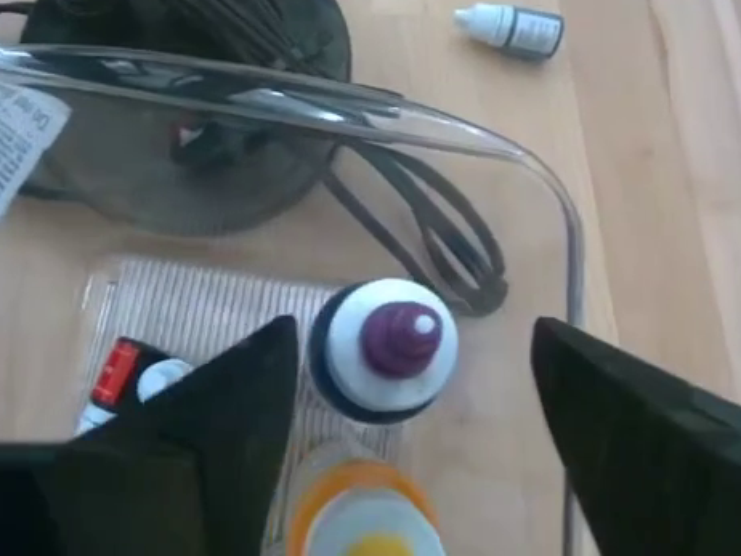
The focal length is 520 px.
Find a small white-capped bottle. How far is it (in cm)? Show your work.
Position in the image: (520, 29)
Edge pixels: (454, 20), (560, 39)
Apparent span = sqrt((560 - 454)**2 + (39 - 20)**2) = 108 px
Real span ~ 4.8 cm
Distance = focal length * real span / apparent span = 520 * 4.8 / 108 = 23.1 cm
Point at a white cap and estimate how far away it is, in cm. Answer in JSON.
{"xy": [161, 369], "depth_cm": 16.3}
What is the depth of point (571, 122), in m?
0.24
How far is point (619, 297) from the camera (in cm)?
22.1
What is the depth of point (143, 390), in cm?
16.0
